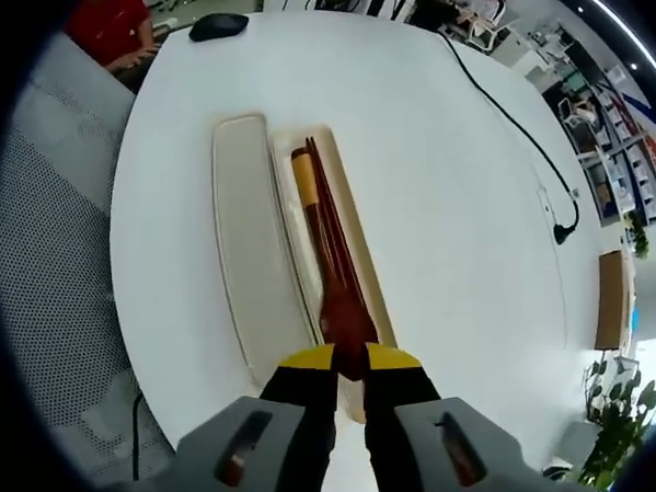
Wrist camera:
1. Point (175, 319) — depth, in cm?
14.7 centimetres
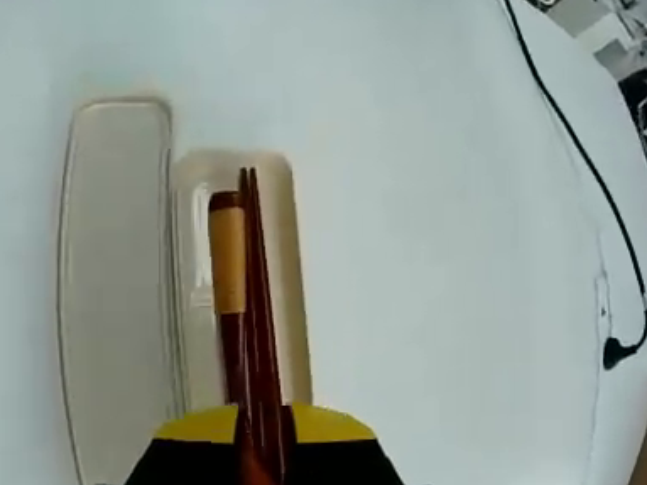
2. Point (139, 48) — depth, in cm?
16.3 centimetres
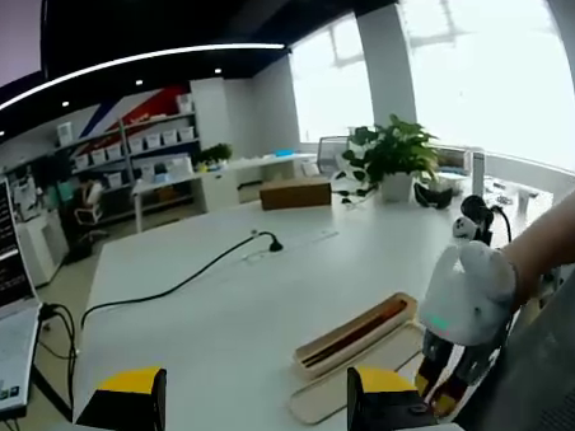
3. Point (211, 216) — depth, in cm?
118.4 centimetres
